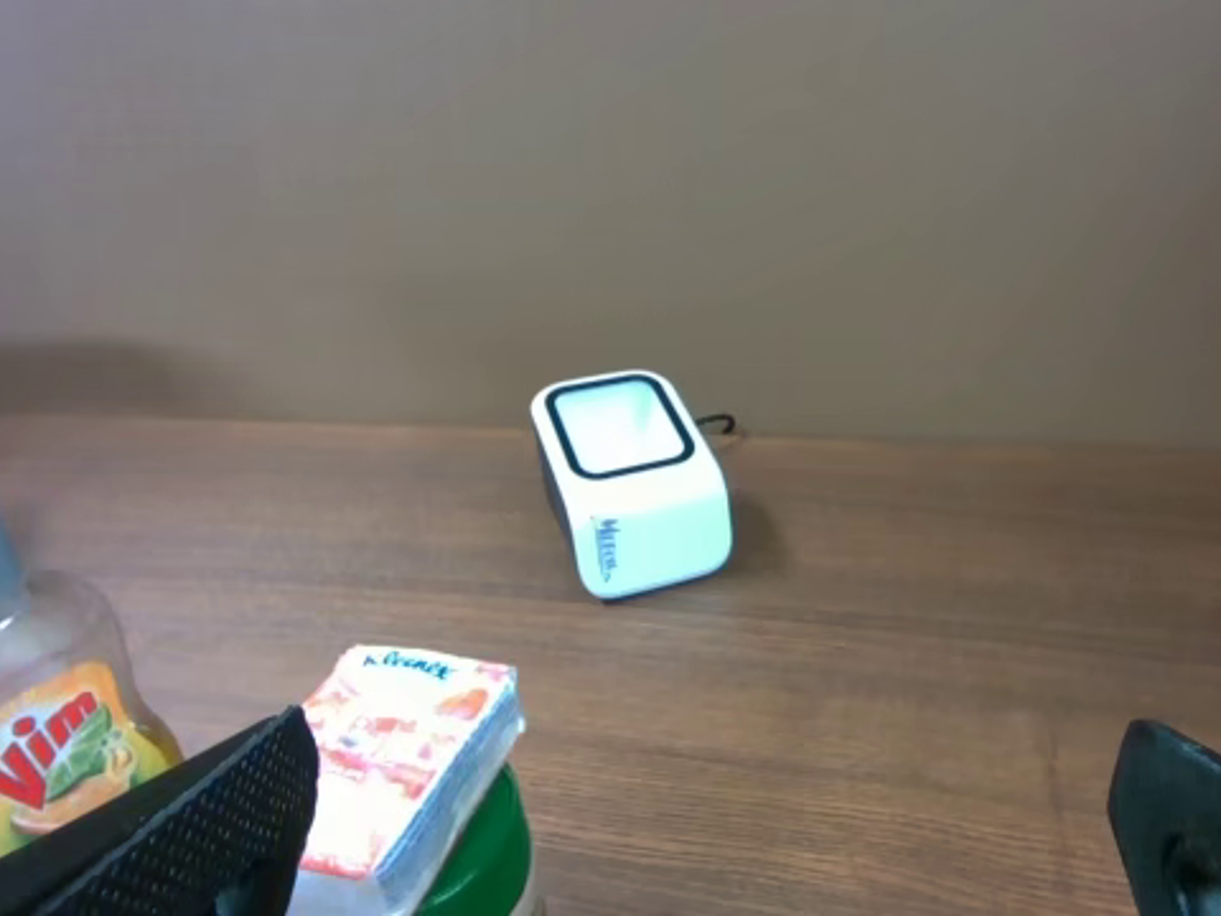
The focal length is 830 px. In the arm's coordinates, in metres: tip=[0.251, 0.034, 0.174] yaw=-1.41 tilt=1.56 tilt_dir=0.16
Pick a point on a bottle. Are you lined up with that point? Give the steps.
Bottle: at (41, 739)
Spot straight below the gripper: below the image
Gap right in the image ≈ -0.196 m
Gap up in the image ≈ 0.106 m
Image right, in the arm's axes = (cos(yaw), sin(yaw)) = (cos(-1.41), sin(-1.41)) = (0.160, -0.987)
Image up, in the arm's axes = (-sin(yaw), cos(yaw)) = (0.987, 0.160)
Move = gap right * image right + gap up * image up = -0.196 * (0.160, -0.987) + 0.106 * (0.987, 0.160) = (0.073, 0.210) m
Target = tip + move = (0.251, 0.034) + (0.073, 0.210) = (0.324, 0.244) m
Length of the move = sqrt(0.073^2 + 0.210^2) = 0.222 m
Lined up (within 0.02 m)? 0.222 >= 0.02, so no
